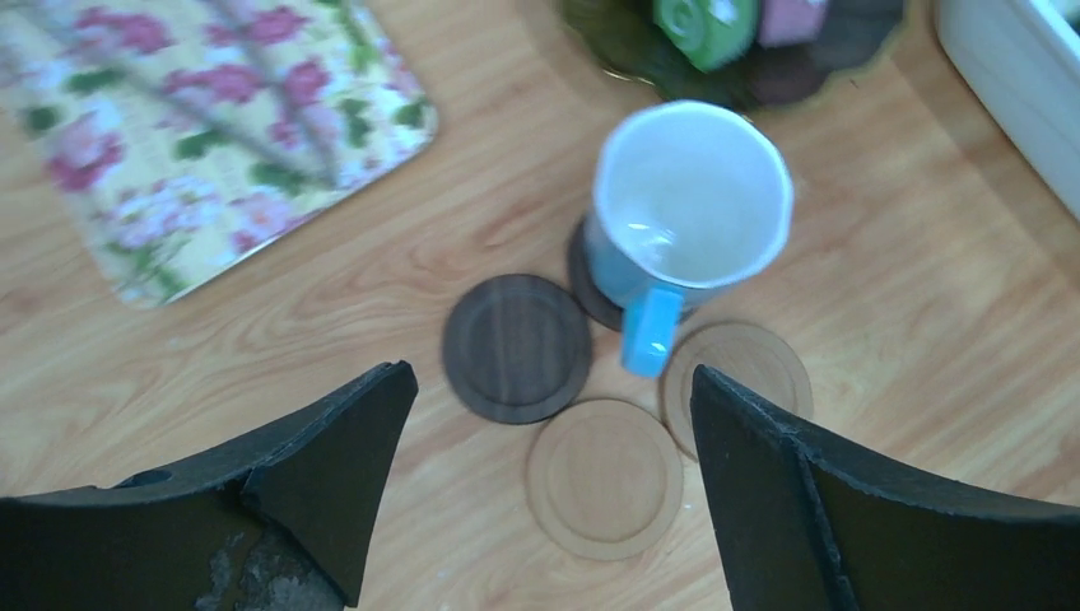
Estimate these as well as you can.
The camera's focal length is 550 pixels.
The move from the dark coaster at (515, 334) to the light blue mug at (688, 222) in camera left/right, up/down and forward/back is 8.8 cm right, 5.7 cm up and 6.3 cm back.
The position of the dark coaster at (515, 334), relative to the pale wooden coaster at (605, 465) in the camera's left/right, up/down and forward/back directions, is 5.3 cm left, 7.5 cm up and 1.2 cm forward.
